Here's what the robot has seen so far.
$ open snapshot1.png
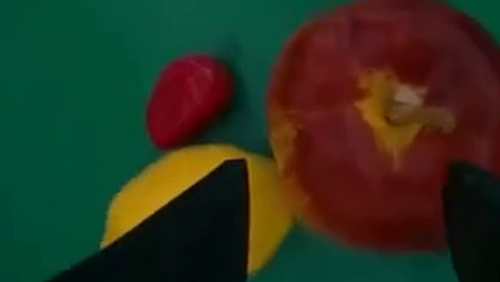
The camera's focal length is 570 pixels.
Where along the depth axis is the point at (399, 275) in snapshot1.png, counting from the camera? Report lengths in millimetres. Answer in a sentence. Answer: That's 214 mm.
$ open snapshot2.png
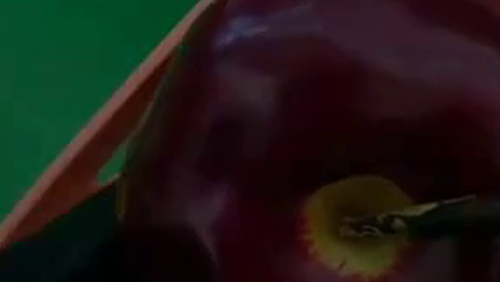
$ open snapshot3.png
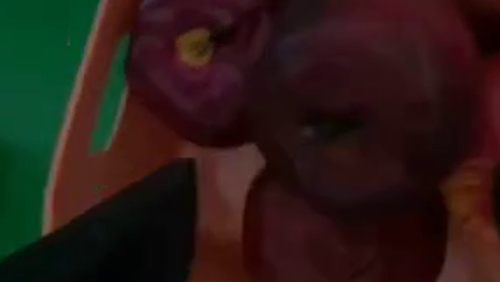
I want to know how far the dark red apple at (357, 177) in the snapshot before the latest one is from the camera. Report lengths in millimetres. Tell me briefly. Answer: Depth: 69 mm.
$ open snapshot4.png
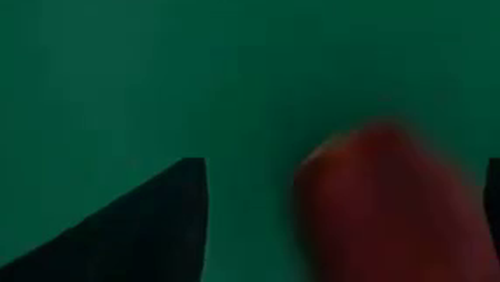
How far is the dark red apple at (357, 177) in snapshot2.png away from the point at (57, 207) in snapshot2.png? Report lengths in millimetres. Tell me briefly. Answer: Around 65 mm.
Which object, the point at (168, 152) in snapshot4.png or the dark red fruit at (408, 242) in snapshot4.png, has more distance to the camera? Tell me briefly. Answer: The point at (168, 152) in snapshot4.png.
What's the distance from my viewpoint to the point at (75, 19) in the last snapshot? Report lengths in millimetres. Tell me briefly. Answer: 211 mm or so.
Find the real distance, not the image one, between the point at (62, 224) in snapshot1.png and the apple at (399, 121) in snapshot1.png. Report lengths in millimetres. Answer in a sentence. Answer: It's about 170 mm.
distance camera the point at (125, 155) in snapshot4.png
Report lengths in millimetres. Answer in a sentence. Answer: The depth is 215 mm.
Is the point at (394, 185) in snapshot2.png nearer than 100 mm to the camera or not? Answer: yes
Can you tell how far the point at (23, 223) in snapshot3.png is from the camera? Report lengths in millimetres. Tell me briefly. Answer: 310 mm or so.
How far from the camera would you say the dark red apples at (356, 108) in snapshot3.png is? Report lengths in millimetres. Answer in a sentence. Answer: The depth is 154 mm.
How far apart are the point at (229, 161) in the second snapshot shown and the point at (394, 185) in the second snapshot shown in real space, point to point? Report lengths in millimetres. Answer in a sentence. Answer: It comes to 20 mm.
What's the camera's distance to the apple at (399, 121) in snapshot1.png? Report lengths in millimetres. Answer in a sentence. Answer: The apple at (399, 121) in snapshot1.png sits about 130 mm away.
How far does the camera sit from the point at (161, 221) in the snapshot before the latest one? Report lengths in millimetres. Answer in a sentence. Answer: The camera is 88 mm from the point at (161, 221) in the snapshot before the latest one.
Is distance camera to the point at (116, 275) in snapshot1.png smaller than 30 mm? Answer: no
